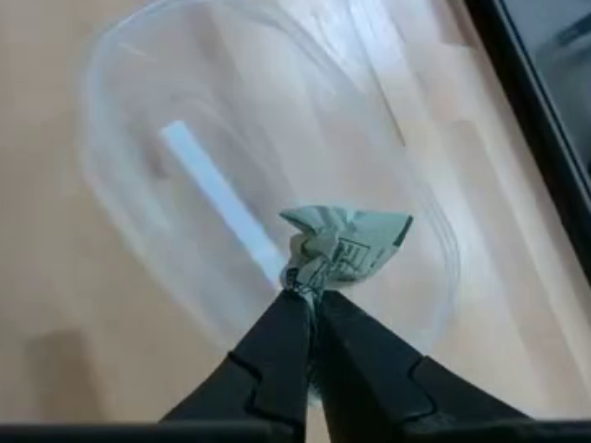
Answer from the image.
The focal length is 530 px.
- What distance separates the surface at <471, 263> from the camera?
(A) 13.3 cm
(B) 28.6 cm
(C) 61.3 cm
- B
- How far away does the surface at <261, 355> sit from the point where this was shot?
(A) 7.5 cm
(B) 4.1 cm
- A
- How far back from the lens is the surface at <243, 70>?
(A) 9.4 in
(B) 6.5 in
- A
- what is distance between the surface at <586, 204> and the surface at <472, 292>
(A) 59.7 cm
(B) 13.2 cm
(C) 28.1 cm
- B
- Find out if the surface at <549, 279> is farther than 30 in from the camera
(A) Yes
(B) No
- B
